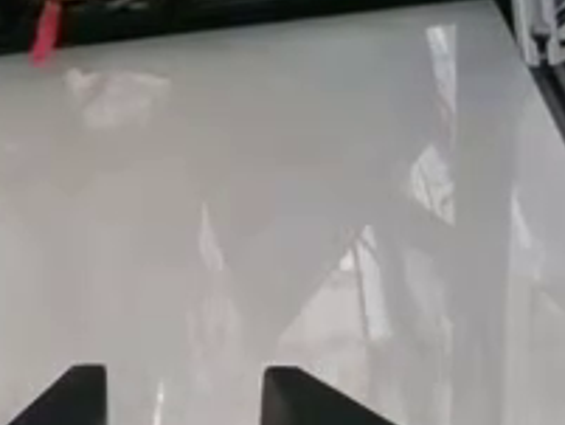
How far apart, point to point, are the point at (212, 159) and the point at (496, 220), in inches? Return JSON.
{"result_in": 6.2}
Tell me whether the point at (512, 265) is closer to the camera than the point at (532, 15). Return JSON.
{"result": true}
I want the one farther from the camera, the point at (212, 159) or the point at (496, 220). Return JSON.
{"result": "point at (212, 159)"}
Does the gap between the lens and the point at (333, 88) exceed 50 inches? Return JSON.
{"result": false}
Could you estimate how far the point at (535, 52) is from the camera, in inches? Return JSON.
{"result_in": 22.9}
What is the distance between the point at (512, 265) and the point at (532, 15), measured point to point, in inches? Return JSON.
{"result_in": 9.0}
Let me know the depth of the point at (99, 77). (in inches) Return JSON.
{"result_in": 24.6}
